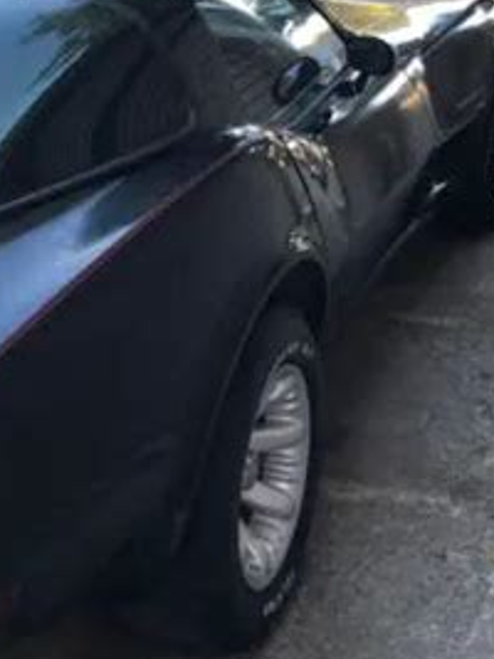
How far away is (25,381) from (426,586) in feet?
4.81

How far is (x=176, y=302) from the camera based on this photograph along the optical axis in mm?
2818

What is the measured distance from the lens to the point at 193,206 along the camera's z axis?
9.74 ft

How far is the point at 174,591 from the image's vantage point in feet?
9.74

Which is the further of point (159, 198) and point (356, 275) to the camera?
point (356, 275)

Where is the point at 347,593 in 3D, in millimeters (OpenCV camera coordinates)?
(237, 630, 3476)

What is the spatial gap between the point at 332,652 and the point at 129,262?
3.59 feet

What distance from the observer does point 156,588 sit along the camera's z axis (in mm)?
2957

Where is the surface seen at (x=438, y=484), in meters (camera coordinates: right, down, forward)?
(0.52, 0.42, 3.95)

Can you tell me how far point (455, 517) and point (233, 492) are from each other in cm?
102

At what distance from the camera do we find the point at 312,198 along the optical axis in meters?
3.53

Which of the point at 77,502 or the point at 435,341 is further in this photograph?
the point at 435,341

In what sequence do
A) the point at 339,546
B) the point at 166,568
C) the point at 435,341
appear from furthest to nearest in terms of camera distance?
the point at 435,341 → the point at 339,546 → the point at 166,568

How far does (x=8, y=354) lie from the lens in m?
2.38

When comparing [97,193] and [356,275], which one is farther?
[356,275]

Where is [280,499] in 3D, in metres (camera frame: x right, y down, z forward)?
(0.07, 0.39, 3.31)

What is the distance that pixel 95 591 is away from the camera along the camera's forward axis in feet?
9.08

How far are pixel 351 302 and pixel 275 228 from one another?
2.62ft

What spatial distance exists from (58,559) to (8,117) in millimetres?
909

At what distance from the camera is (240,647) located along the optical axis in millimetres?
3157

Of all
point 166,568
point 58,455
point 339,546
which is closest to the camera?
point 58,455

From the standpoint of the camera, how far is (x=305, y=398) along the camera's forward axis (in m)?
3.42

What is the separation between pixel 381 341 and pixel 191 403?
2.05 m
